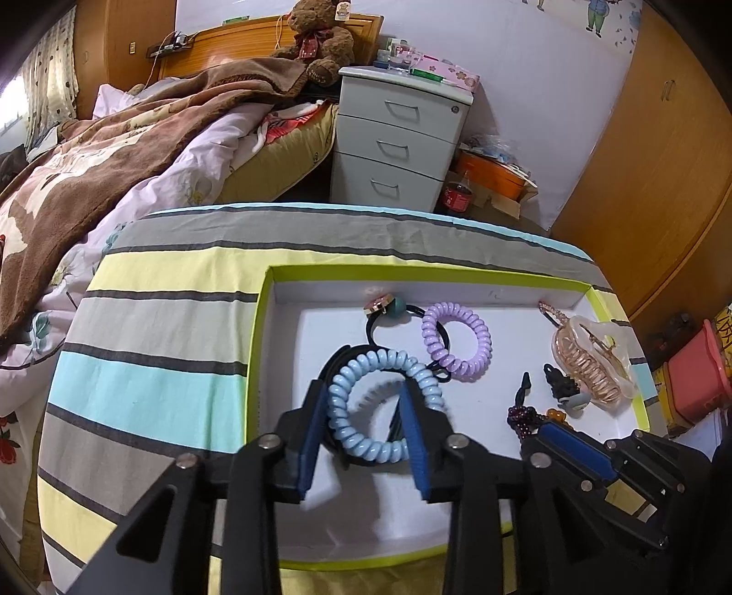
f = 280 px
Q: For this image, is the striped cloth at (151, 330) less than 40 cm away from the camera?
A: Yes.
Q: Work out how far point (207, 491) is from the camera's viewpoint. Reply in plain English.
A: Depth: 6.1 cm.
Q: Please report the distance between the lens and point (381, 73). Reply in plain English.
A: About 59.9 cm from the camera.
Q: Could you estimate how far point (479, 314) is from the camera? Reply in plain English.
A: It's 19.4 cm away.
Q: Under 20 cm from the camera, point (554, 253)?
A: No.
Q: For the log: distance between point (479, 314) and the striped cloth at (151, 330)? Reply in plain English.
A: Around 23.1 cm.
